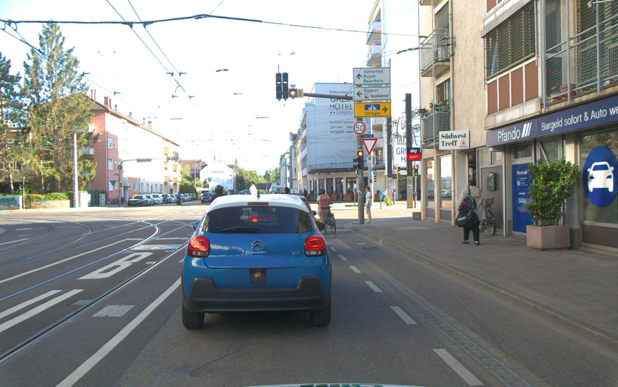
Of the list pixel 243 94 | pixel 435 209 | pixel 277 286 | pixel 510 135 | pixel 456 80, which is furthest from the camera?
pixel 243 94

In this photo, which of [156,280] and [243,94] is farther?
[243,94]

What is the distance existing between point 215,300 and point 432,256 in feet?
22.6

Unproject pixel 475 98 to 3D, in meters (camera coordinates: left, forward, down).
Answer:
(-5.32, 17.11, -2.89)

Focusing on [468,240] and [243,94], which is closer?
[468,240]

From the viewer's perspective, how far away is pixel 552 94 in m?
11.5

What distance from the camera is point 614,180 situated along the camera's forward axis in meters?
10.4

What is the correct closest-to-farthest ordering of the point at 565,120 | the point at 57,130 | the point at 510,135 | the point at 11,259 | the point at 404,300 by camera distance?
the point at 404,300
the point at 565,120
the point at 11,259
the point at 510,135
the point at 57,130

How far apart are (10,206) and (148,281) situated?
183 feet

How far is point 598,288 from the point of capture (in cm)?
731

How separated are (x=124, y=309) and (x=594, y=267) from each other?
7.56 meters

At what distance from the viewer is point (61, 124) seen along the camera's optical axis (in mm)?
59468

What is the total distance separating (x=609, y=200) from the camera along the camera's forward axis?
10.6m

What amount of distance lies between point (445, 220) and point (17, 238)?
15739 mm

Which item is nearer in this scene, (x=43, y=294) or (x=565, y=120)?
(x=43, y=294)

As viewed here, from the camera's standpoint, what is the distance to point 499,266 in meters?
9.39

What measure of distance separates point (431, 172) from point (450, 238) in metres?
8.95

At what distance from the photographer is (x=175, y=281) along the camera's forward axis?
29.9ft

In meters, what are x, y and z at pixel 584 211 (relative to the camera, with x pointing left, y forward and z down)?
(-5.93, 11.41, 0.43)

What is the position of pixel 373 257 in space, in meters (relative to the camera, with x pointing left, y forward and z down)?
(-1.43, 12.51, 1.54)

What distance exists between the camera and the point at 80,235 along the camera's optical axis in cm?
1894

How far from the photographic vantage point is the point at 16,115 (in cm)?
5584

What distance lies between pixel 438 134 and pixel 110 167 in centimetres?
5991
